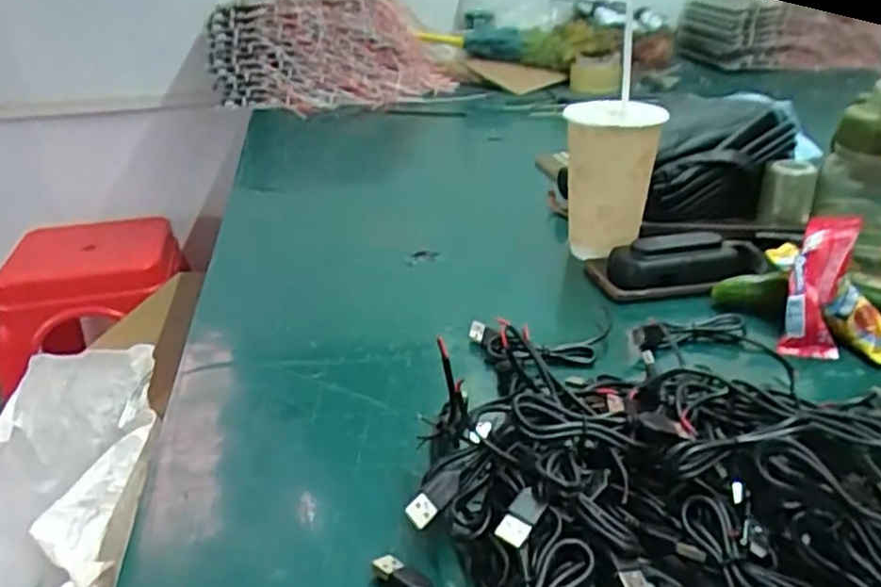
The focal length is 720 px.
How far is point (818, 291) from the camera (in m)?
0.541
